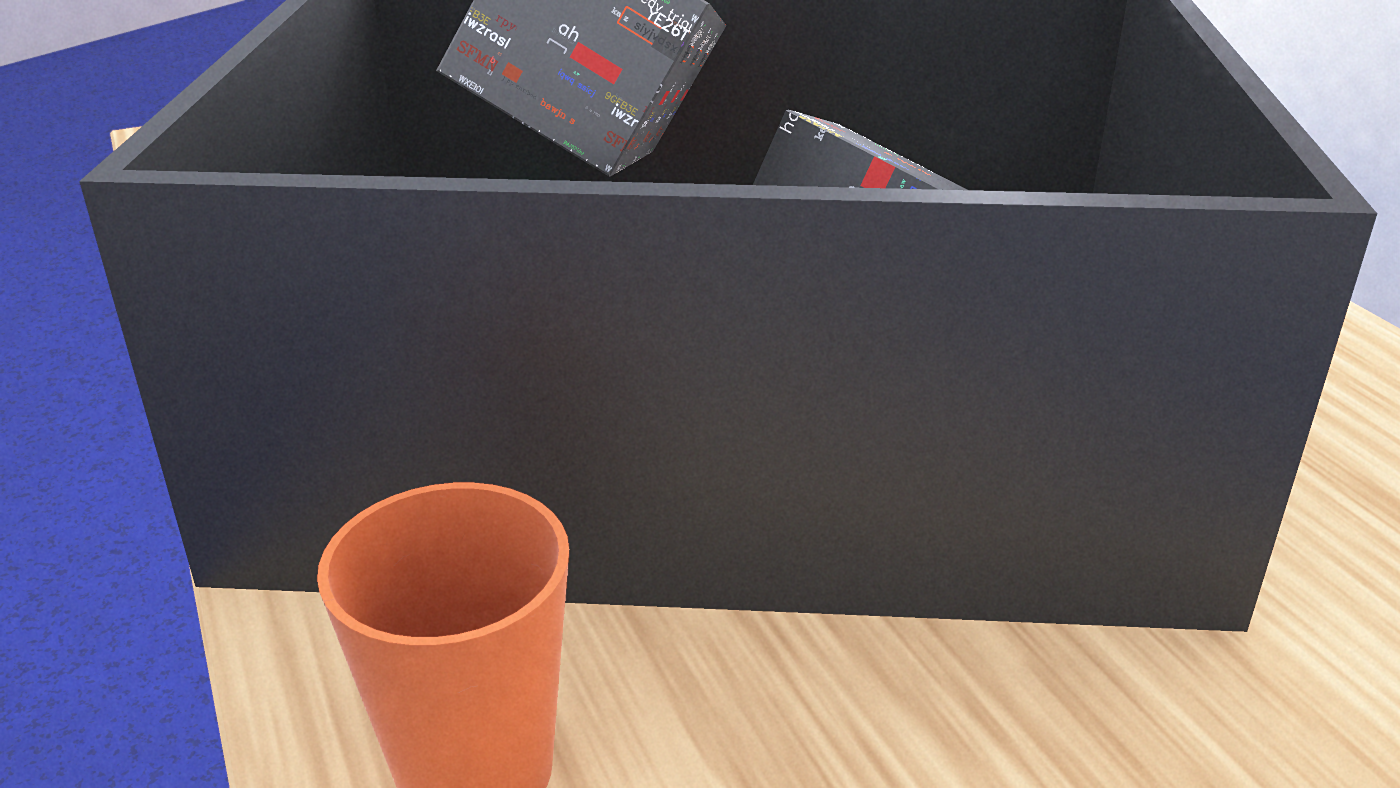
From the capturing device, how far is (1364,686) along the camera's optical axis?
45.6 centimetres

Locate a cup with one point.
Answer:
[446,587]

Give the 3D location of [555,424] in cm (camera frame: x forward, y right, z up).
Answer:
(44.8, -5.0, -1.1)

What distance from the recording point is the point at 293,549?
0.488m

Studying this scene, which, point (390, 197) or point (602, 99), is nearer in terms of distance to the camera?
point (390, 197)

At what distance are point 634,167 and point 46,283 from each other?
2195mm

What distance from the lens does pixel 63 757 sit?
5.010 feet

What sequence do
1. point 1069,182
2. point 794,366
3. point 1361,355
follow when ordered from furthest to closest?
point 1069,182
point 1361,355
point 794,366

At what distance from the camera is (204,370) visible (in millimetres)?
445

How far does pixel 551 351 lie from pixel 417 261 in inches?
2.07

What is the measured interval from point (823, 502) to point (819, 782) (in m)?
0.096

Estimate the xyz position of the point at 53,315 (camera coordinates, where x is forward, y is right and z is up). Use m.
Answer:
(2.411, -1.208, 0.147)

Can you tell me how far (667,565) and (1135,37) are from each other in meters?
0.354

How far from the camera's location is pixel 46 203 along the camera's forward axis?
9.273 feet

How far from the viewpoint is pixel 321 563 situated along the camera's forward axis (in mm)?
374

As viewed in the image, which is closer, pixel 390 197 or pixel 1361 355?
pixel 390 197

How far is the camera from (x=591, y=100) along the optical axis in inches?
18.99

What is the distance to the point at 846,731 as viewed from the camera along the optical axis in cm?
43.9
